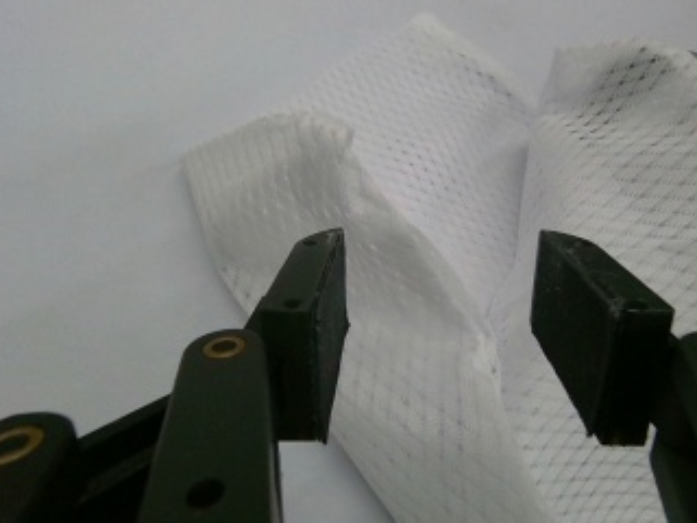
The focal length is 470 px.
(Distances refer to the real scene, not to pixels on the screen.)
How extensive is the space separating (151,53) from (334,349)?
0.659ft

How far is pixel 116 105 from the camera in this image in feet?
0.71

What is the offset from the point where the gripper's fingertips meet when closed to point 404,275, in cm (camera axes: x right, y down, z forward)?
(0.2, 0.4, 8.0)

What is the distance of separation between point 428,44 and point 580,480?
0.23 meters

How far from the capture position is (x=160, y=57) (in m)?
0.23

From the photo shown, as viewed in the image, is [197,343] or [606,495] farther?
[606,495]

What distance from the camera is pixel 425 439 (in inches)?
6.39

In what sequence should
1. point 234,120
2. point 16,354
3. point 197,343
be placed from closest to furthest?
point 197,343 < point 16,354 < point 234,120

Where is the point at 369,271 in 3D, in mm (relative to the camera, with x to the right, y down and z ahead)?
(9, 4, 195)

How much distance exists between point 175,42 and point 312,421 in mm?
218

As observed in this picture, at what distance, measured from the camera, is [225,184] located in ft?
0.67

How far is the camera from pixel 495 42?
28.2cm

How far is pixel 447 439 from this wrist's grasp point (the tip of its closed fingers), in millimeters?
78

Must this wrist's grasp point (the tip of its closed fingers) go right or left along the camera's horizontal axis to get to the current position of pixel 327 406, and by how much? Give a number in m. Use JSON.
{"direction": "left", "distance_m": 0.024}

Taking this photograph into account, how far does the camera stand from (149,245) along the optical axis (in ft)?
0.63

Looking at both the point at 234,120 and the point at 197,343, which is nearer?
the point at 197,343

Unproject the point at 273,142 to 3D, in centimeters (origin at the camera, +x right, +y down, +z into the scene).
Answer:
(-3.1, -5.0, 20.3)

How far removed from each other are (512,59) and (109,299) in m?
0.25

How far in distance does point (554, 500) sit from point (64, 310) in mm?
197

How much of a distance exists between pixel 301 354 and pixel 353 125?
0.579 feet

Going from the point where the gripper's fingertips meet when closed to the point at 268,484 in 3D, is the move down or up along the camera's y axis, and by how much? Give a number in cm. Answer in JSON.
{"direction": "down", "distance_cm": 2.2}

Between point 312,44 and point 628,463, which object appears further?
point 312,44

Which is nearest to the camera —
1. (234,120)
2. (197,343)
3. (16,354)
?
(197,343)

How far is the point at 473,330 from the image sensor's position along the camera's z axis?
0.18m

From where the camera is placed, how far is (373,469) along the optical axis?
0.17 meters

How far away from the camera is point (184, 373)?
0.229 ft

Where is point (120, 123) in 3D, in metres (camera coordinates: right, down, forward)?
(-0.097, -0.060, 0.213)
